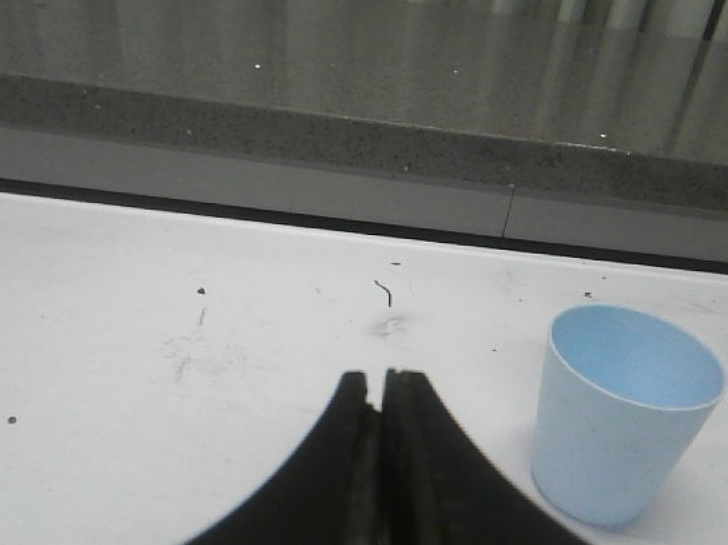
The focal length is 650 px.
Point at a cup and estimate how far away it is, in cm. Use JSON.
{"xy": [623, 413], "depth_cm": 26.5}
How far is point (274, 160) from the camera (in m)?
0.514
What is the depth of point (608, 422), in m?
0.270
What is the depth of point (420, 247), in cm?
52.8
